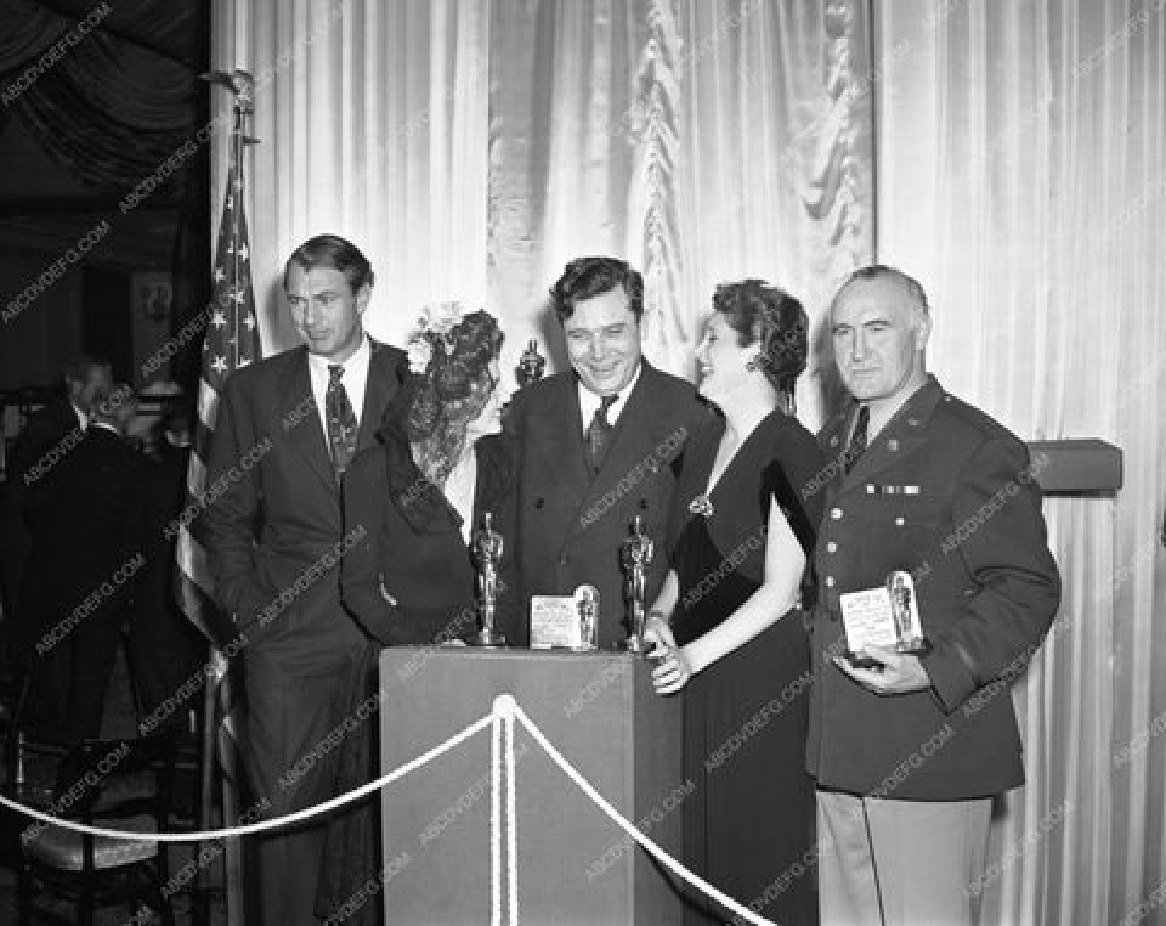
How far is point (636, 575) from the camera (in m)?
2.941
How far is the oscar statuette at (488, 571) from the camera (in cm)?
301.6
